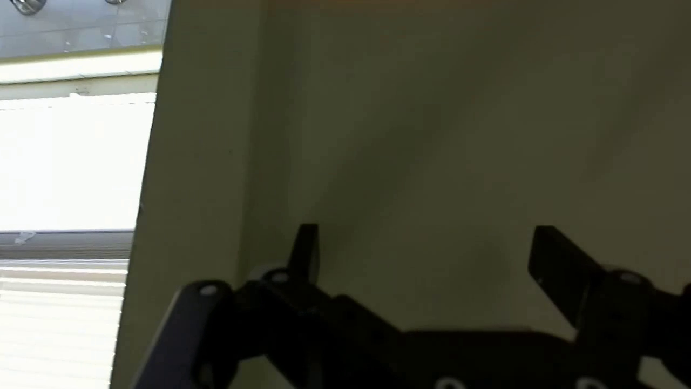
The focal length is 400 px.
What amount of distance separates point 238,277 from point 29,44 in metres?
0.93

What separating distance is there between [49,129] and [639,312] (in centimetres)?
102.7

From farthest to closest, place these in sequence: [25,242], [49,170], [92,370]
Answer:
[49,170]
[25,242]
[92,370]

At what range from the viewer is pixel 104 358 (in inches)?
24.44

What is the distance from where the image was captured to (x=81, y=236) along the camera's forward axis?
2.312 feet

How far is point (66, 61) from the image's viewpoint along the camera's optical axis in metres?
0.79

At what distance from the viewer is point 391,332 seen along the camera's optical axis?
87mm

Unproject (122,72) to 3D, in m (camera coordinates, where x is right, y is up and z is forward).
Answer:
(-0.460, 0.252, 0.807)

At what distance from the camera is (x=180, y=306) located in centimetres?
10.1

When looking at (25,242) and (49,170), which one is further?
(49,170)

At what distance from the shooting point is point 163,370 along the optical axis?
3.18 inches

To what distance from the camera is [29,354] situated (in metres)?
0.65

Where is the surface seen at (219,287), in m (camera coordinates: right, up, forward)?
(-0.035, -0.025, 0.109)

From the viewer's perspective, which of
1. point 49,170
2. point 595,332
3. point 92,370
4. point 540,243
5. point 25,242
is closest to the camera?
point 595,332

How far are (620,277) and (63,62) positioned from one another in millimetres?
984

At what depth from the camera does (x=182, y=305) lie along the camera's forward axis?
0.332 ft

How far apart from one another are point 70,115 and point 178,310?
0.93 metres

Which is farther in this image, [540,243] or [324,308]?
[540,243]

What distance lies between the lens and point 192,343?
8.8 cm

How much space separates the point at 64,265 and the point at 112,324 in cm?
14.7

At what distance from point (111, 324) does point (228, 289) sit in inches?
25.75

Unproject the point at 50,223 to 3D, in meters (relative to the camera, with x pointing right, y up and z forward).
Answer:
(-0.570, -0.052, 0.758)

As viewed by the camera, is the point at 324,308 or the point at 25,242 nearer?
the point at 324,308
